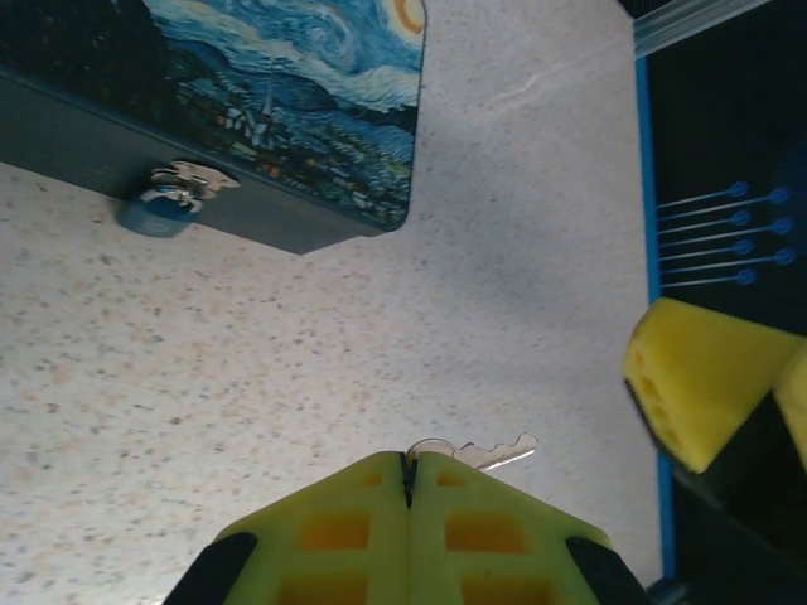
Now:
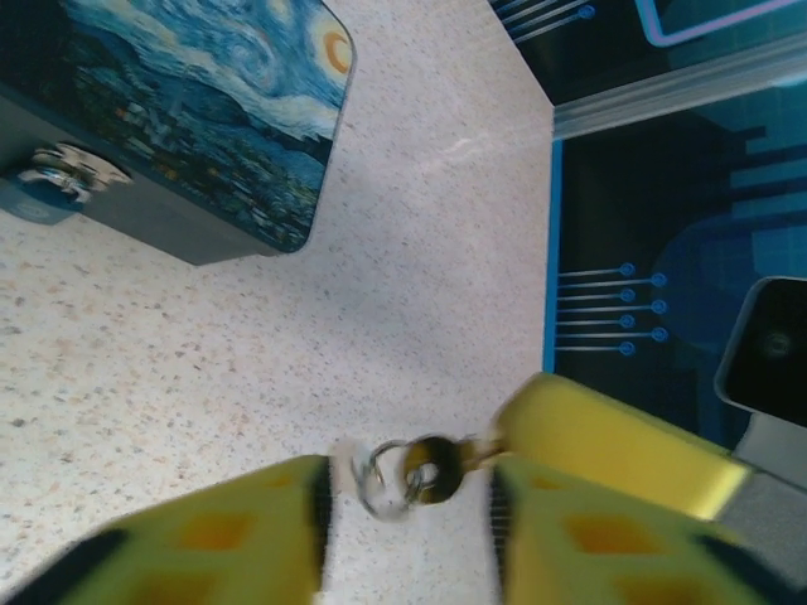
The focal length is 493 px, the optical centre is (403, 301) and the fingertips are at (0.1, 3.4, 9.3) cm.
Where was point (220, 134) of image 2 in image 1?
[312, 122]
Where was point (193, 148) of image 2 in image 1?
[290, 141]
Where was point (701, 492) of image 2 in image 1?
out of view
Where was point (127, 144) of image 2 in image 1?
[232, 150]
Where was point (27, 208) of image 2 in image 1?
[150, 225]
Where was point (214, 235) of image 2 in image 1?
[319, 223]
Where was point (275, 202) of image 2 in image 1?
[372, 182]
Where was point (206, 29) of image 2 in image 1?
[283, 18]
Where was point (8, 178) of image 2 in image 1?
[132, 200]
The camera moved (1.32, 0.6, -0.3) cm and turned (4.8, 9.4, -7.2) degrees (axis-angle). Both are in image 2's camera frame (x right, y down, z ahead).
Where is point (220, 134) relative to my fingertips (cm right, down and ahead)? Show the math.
In image 1: (312, 122)
Lens distortion: small, but there's too little parallax to triangulate reliably
Estimated depth ≈ 18.9 cm
Right of the camera = (x - centre x) × depth / focal length = (220 - 403) × 18.9 / 493 = -7.0 cm
Down from the camera = (y - centre y) × depth / focal length = (134 - 301) × 18.9 / 493 = -6.4 cm
From the fingertips = (right, down, depth) - fingertips = (-7.0, -6.4, 18.9) - (0.1, 3.4, 9.3) = (-7.1, -9.8, 9.6) cm
Between the fingers? no
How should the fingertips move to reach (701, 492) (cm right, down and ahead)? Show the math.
In image 1: out of view, so can't triangulate
Estimated depth ≈ 8.3 cm
Right of the camera = (x - centre x) × depth / focal length = (701 - 403) × 8.3 / 493 = 5.0 cm
Down from the camera = (y - centre y) × depth / focal length = (492 - 301) × 8.3 / 493 = 3.2 cm
From the fingertips = (right, down, depth) - fingertips = (5.0, 3.2, 8.3) - (0.1, 3.4, 9.3) = (4.9, -0.2, -1.0) cm
Between the fingers? maybe
